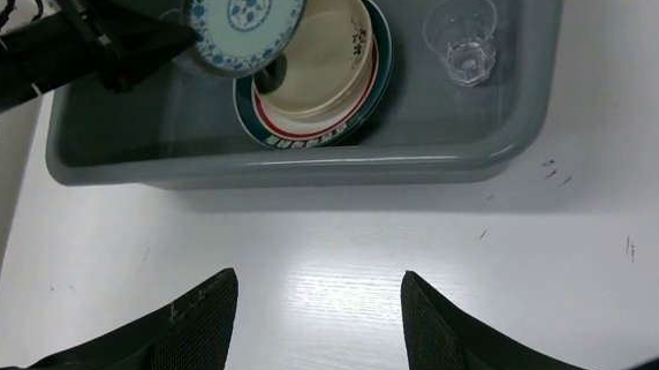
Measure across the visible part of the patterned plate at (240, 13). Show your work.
Real span ~ 12.3 cm
Opposite edges: (183, 13), (302, 13)
Span in pixels = 302 - 183 = 119 px
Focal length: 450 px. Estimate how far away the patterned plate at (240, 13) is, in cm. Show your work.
Distance = focal length * real span / span in pixels = 450 * 12.3 / 119 = 46.5 cm
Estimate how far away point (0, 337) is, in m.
0.70
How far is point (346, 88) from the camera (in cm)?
47.1
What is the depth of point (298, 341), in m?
0.48
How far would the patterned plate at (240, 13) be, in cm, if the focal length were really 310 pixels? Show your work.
Distance = focal length * real span / span in pixels = 310 * 12.3 / 119 = 32.0 cm
